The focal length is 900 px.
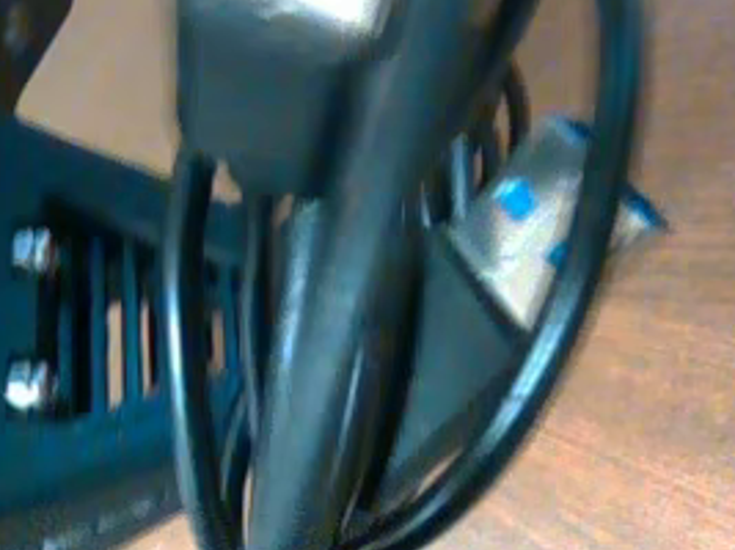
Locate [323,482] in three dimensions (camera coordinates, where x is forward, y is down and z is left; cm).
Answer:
(7.5, 1.8, 0.4)

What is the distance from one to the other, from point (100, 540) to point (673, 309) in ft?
0.87

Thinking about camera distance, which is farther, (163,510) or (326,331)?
(163,510)

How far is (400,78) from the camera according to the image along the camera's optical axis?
0.07 m

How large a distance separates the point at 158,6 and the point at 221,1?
777 millimetres

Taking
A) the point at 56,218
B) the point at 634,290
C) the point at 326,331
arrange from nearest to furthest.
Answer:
1. the point at 326,331
2. the point at 56,218
3. the point at 634,290

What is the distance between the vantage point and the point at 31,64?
18.1cm

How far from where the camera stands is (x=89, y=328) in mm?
127

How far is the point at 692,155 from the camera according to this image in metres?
0.37

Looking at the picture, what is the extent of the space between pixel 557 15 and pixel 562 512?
293mm

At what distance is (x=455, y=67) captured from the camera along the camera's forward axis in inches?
2.87

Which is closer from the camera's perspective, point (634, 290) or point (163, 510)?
point (163, 510)

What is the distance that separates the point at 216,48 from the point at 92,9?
777 millimetres

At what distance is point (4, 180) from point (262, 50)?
6.8 centimetres

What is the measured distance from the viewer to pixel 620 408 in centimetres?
34.4

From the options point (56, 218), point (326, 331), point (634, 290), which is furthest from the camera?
point (634, 290)

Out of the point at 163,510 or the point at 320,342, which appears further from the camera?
the point at 163,510

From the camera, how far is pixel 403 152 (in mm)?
73

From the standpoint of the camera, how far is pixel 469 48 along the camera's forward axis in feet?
0.24

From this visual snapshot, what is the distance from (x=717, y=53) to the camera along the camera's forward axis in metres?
0.39

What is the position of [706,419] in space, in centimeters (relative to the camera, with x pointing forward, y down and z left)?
(30.9, 4.9, -11.3)

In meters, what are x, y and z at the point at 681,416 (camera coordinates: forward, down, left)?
(0.318, 0.050, -0.108)
